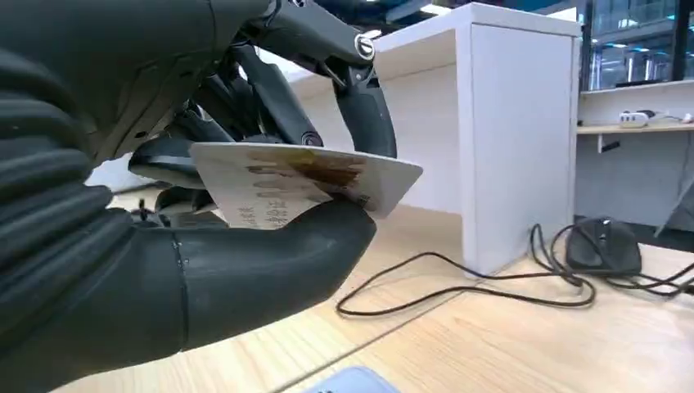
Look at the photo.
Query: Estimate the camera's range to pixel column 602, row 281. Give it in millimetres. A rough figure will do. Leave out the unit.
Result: 283
